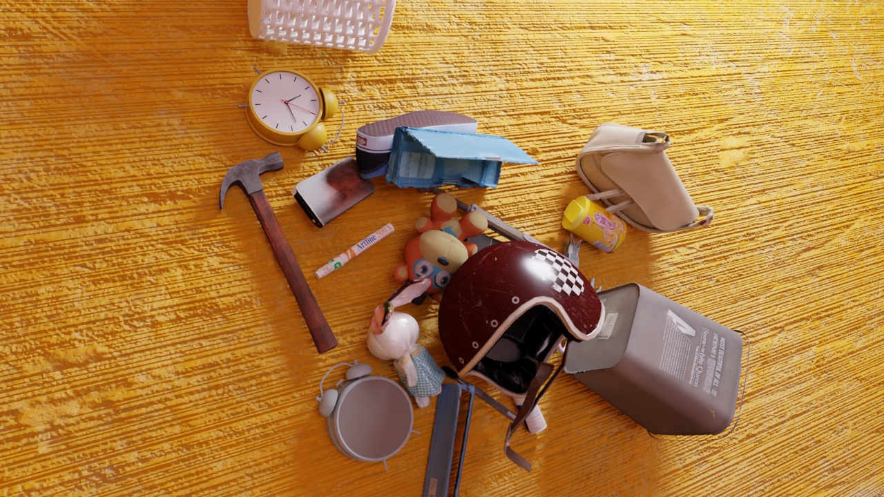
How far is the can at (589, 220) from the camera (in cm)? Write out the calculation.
Edges: (566, 207), (621, 243)
Actual size across the line of sight ≈ 11.9 cm
Size in the image = √((621 − 566)² + (243 − 207)²) = 66 px
Focal length ≈ 630 px
Depth = focal length × actual size / size in the image = 630 × 11.9 / 66 = 113.6 cm
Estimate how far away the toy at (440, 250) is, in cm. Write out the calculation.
Edges: (470, 209), (429, 295)
Actual size across the line of sight ≈ 15.0 cm
Size in the image = √((470 − 429)² + (295 − 209)²) = 95 px
Depth = focal length × actual size / size in the image = 630 × 15.0 / 95 = 99.5 cm
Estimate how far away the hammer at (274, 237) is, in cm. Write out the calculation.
Edges: (260, 158), (319, 353)
Actual size across the line of sight ≈ 29.5 cm
Size in the image = √((319 − 260)² + (353 − 158)²) = 204 px
Depth = focal length × actual size / size in the image = 630 × 29.5 / 204 = 91.1 cm
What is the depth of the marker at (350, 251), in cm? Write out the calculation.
Edges: (315, 276), (393, 226)
Actual size across the line of sight ≈ 14.2 cm
Size in the image = √((393 − 315)² + (276 − 226)²) = 93 px
Depth = focal length × actual size / size in the image = 630 × 14.2 / 93 = 96.2 cm
